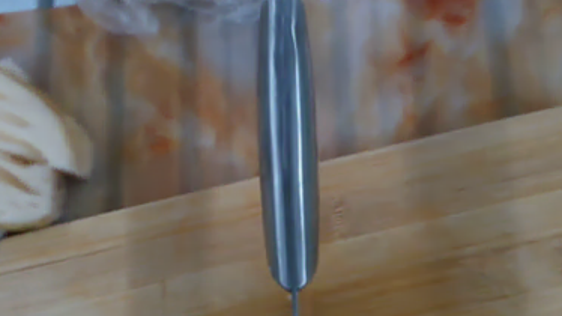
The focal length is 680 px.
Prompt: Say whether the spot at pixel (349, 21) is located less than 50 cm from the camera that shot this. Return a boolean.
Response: True

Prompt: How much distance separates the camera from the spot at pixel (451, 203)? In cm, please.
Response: 30.7

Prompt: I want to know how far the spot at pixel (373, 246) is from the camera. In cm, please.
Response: 30.7

